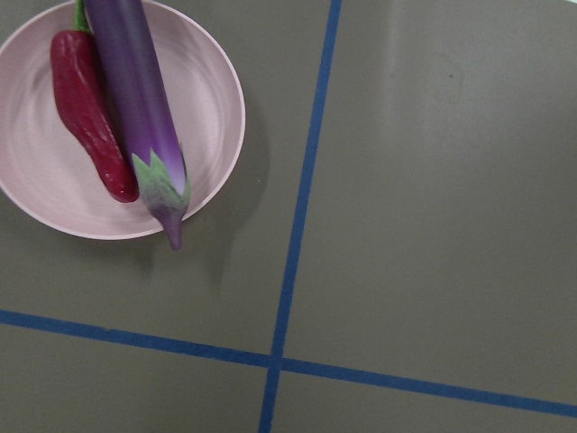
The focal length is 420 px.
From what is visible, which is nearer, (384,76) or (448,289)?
(448,289)

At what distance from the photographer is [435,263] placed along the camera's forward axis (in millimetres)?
366

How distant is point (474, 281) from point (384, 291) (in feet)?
0.27

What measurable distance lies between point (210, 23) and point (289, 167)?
15.0 cm

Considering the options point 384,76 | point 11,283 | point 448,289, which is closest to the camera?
point 11,283

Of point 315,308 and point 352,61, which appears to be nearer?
point 315,308

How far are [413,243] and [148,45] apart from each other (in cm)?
26.6

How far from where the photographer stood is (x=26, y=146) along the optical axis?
333 millimetres

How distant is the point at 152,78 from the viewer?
304 millimetres

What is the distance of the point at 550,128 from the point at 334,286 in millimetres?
261

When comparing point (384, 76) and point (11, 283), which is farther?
point (384, 76)

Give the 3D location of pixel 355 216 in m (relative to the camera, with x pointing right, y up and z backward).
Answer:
(0.058, 0.002, -0.364)

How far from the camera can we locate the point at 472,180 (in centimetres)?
38.2

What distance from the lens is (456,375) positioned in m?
0.35

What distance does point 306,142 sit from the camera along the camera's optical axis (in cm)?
36.9

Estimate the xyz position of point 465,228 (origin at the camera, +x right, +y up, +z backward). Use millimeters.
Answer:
(158, -9, -374)

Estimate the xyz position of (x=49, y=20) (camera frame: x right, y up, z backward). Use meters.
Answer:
(-0.188, 0.156, -0.327)

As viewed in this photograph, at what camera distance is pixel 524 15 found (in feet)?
1.36

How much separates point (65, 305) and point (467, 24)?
44.0 centimetres

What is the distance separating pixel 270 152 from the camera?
0.36m

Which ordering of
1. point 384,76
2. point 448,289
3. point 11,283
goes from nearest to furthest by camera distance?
point 11,283, point 448,289, point 384,76

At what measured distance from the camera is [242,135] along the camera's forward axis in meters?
0.33
